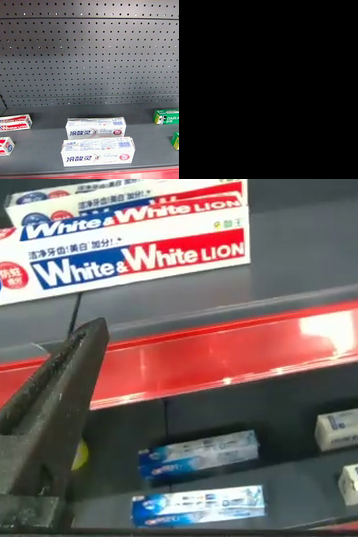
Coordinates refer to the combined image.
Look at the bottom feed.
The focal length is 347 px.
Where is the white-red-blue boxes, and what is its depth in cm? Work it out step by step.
Location: (94, 263)
Edges: (88, 217), (100, 288)
Apparent size = sqrt((100 - 88)**2 + (288 - 217)**2) = 72 px
Real size ~ 5.0 cm
Distance = focal length * real size / apparent size = 347 * 5.0 / 72 = 24.1 cm
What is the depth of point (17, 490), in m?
0.07
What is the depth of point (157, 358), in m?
0.22
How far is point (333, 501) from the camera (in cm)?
54.9
